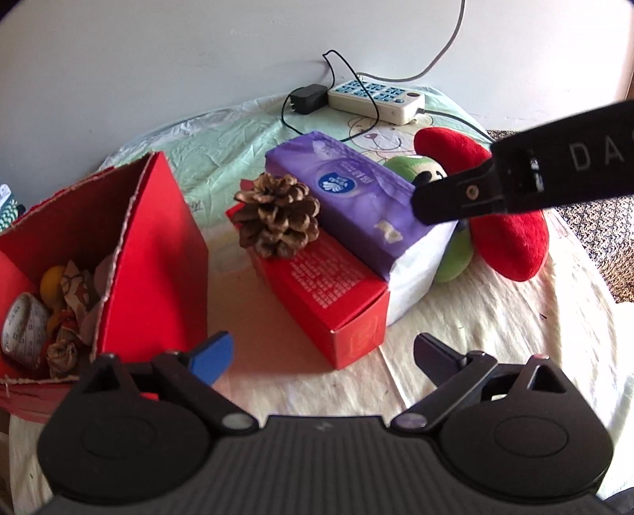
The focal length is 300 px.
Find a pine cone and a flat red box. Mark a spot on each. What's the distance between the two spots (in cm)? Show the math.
Pine cone: at (277, 216), depth: about 15.5 cm
Flat red box: at (321, 285), depth: about 16.5 cm
Gap in the image plane: about 4.4 cm
Depth gap = 16.5 - 15.5 = 1.0 cm
Distance = sqrt(gap in the image plane^2 + depth gap^2) = sqrt(4.4^2 + 1.0^2) = 4.5 cm
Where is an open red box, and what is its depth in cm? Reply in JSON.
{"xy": [103, 253], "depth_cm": 24.6}
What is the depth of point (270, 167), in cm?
22.6
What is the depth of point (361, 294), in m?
0.159
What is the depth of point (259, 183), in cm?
16.0
